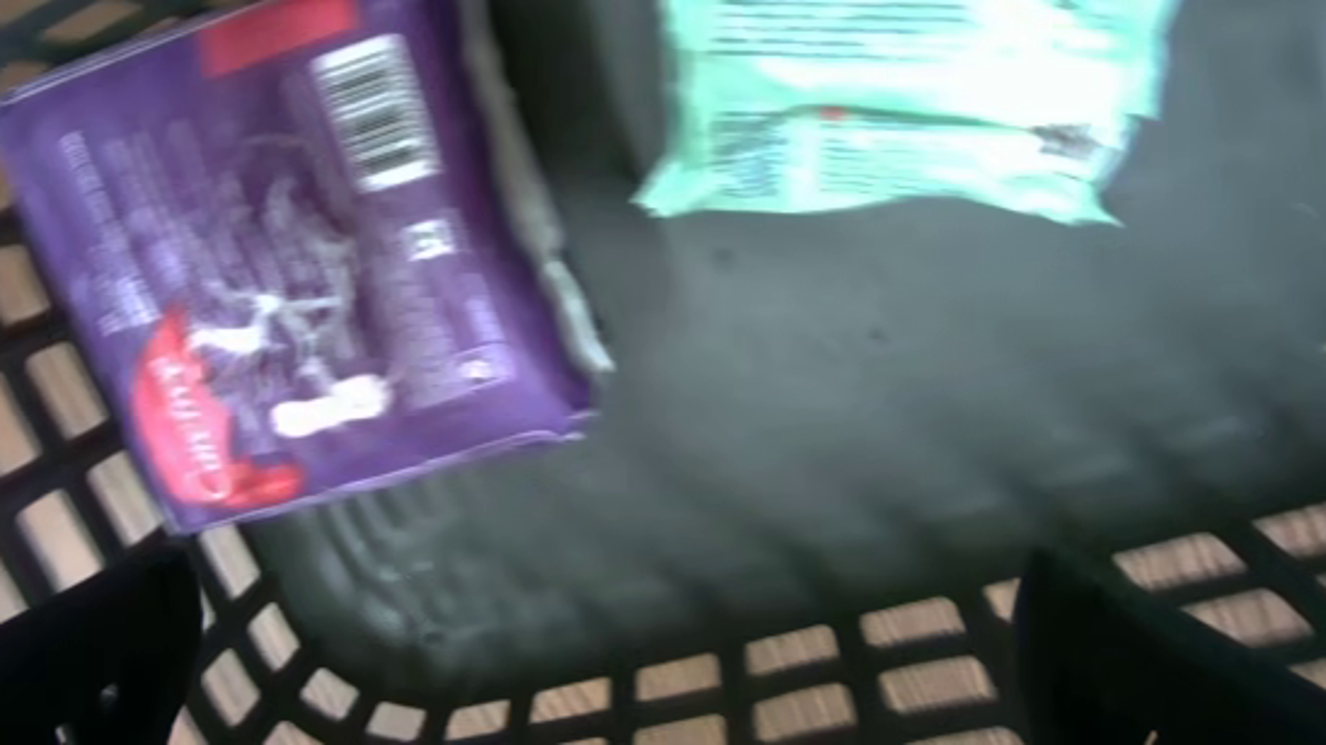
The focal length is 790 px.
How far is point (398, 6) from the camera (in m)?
0.17
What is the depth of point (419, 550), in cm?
27.3
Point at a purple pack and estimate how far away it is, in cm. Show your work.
Position in the image: (284, 260)
Edge pixels: (211, 19), (359, 487)
Size in pixels = sqrt((359 - 211)**2 + (487 - 19)**2) = 491 px
Real size ~ 11.9 cm
Distance = focal length * real size / size in pixels = 790 * 11.9 / 491 = 19.1 cm
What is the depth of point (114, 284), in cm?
19.6
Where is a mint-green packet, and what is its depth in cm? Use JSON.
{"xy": [918, 54], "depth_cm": 19.1}
